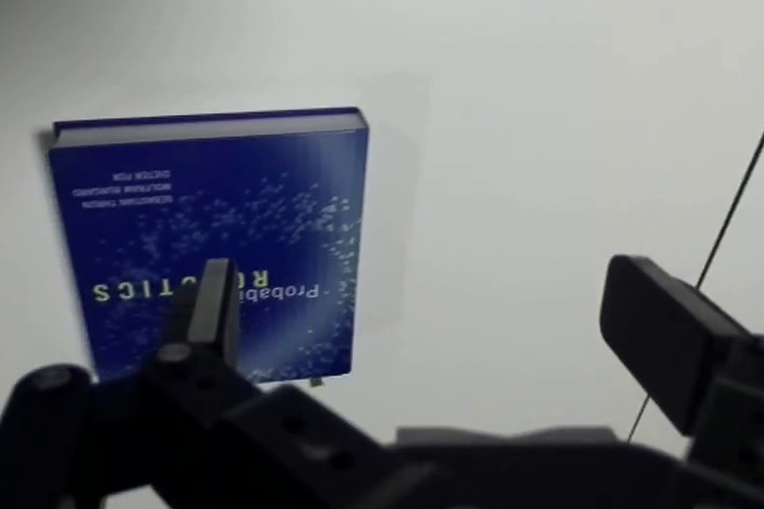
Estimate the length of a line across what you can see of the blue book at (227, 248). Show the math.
Physical span: about 20.4 cm
Endpoints: (70, 256), (358, 242)
Apparent span = sqrt((358 - 70)^2 + (256 - 242)^2) = 288 px
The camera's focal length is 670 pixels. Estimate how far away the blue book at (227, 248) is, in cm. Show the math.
Distance = focal length * physical span / apparent span = 670 * 20.4 / 288 = 47.5 cm
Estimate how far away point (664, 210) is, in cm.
56.9
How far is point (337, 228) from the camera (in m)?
0.484
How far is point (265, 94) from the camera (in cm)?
45.8
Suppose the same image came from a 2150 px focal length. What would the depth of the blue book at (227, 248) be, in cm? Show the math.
Distance = focal length * physical span / apparent span = 2150 * 20.4 / 288 = 152.3 cm
